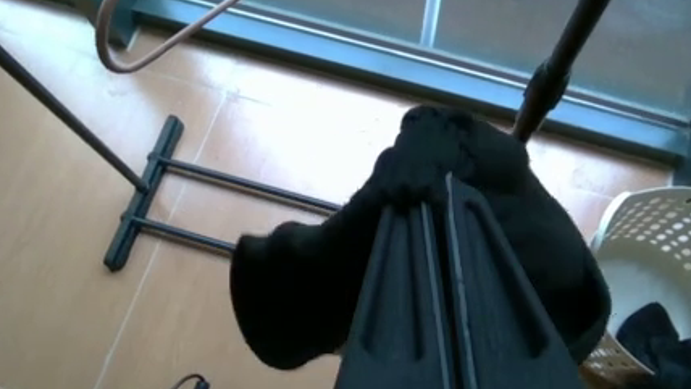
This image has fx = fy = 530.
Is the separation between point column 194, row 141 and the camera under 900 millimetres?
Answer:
No.
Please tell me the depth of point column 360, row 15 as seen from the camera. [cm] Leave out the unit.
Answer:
141.2
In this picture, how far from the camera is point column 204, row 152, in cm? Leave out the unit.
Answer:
135.1
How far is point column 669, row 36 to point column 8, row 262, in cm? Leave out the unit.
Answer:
157.2
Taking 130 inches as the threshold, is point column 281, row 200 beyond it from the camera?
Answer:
No.
